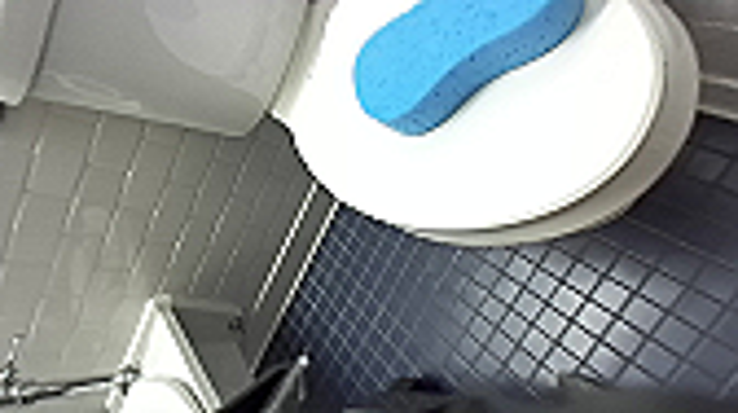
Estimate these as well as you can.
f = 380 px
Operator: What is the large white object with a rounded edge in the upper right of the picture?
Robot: It is a toilet with its lid closed.
Operator: does the spot at pixel (502, 125) sit closer to the lens than the spot at pixel (37, 243) does
Return a boolean.
Robot: true
Operator: I'm trying to figure out if the floor near (494, 318) or the blue sponge near (463, 54) is closer to the camera. Which?
Robot: I'd say the blue sponge.
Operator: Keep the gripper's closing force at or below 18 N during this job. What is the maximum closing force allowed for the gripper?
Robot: 18 N
Operator: Range to the spot at pixel (573, 265)? No need to be exact.
Robot: I'd say 0.71 metres.
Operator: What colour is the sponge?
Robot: Bright blue
Operator: Say the depth of the spot at pixel (217, 278). No need to be exact.
Robot: Its depth is about 1.05 metres.
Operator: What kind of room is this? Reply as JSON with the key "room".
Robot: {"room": "bathroom"}
